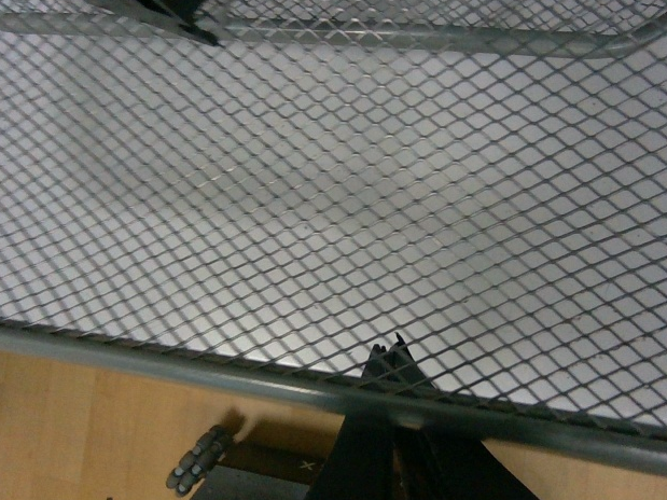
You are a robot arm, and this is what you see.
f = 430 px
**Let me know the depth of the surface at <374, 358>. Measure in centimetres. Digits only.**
8.6

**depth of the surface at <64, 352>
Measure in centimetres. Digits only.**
8.3

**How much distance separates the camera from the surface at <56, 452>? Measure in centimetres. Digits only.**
94.0

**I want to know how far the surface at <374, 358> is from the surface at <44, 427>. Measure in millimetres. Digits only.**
1150

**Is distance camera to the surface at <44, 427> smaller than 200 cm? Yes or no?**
Yes.

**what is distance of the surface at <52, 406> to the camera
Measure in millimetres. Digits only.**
951

